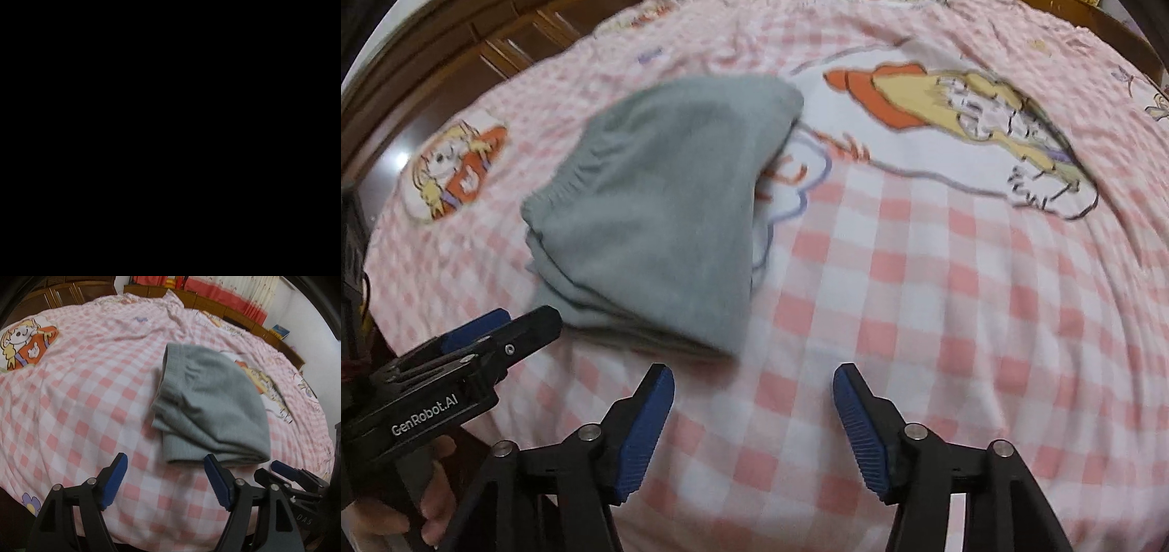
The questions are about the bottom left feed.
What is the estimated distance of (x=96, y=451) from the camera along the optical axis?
0.403ft

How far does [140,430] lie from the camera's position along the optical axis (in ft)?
0.46

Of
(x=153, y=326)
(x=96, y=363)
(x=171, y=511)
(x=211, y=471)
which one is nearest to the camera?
(x=211, y=471)

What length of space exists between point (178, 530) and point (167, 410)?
13.5cm

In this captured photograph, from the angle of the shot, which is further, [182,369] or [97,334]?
[97,334]

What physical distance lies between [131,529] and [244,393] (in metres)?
0.22

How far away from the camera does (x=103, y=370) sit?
0.17 meters

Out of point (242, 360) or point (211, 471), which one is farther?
point (242, 360)

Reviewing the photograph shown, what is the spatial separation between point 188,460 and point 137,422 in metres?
0.07

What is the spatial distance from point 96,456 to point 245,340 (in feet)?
2.65

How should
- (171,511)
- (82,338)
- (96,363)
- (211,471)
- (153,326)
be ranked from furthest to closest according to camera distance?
(153,326), (82,338), (96,363), (171,511), (211,471)

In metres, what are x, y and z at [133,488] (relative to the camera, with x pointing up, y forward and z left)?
(-0.070, 0.119, 0.032)

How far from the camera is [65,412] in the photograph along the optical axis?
0.419 ft

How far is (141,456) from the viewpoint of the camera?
0.13m

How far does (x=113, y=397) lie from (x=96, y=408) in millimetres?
25

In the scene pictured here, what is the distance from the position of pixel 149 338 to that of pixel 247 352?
378mm

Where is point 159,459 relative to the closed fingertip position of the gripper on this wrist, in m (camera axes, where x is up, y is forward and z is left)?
(-0.007, 0.005, 0.006)

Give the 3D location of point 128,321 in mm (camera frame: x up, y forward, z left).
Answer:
(321, 316, 116)

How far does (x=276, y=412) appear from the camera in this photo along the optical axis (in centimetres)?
22.1

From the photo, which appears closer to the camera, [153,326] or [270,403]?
[270,403]

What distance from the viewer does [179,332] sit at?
1.126 ft

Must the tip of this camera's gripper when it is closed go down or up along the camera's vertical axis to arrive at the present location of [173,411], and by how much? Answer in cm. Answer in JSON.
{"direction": "up", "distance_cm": 4.4}

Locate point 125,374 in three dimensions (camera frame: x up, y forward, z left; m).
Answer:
(0.069, 0.179, 0.059)

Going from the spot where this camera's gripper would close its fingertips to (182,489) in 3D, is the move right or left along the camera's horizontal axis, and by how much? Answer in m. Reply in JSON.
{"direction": "right", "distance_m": 0.020}

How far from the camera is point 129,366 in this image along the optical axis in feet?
0.65

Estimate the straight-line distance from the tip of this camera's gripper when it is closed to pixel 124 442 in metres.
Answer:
0.04

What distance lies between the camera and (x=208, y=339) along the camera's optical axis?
0.37m
